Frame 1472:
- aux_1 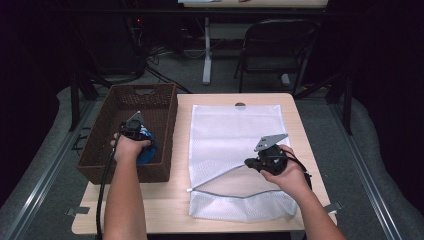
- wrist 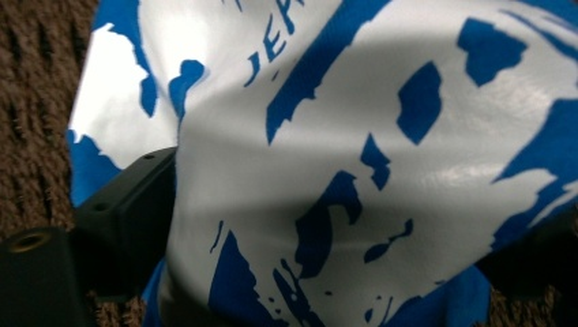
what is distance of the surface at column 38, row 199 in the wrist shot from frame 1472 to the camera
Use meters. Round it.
0.11 metres
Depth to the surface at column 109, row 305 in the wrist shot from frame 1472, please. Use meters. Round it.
0.11 metres
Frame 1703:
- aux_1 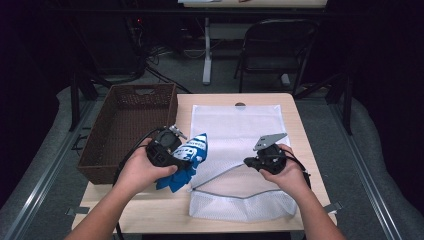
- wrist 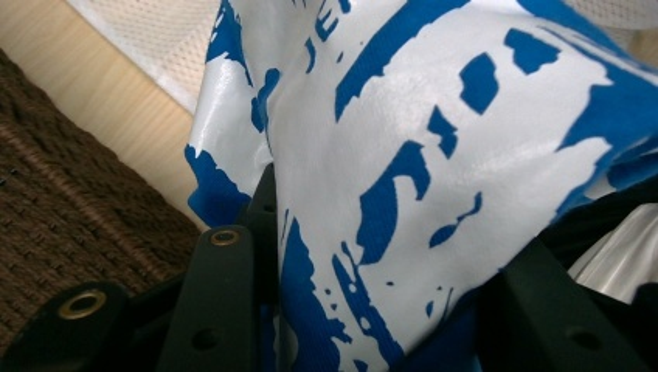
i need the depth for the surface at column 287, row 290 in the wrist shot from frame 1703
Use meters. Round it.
0.08 metres
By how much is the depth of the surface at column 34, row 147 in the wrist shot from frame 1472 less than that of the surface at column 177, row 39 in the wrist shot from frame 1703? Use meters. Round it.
0.17 metres
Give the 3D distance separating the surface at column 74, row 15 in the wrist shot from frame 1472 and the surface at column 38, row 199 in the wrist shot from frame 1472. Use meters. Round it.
0.07 metres
